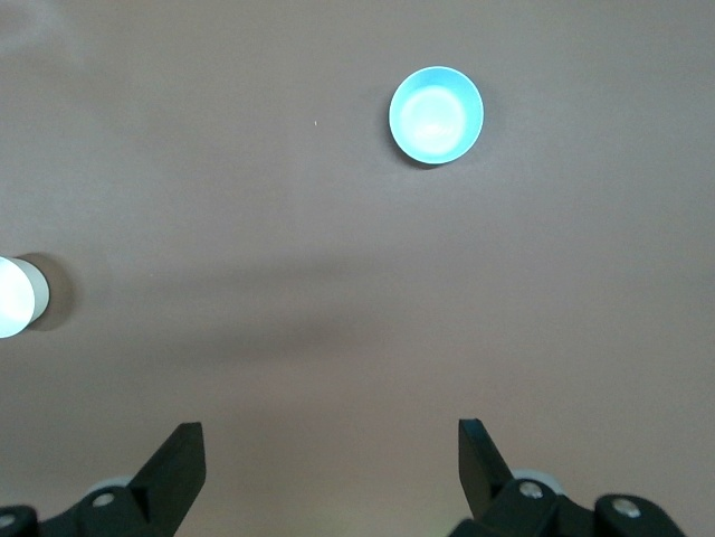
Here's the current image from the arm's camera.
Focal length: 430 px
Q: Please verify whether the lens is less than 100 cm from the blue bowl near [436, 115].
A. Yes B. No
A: A
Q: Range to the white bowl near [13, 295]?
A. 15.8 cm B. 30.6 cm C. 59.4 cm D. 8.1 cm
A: C
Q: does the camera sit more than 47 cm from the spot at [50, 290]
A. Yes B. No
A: A
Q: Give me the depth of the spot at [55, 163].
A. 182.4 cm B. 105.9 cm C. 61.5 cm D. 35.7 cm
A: C
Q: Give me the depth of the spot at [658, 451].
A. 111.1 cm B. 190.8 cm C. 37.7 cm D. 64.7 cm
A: D
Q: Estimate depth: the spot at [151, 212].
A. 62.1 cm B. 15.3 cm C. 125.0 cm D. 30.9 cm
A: A
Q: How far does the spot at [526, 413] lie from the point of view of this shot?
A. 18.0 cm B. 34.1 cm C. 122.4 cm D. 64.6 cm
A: D
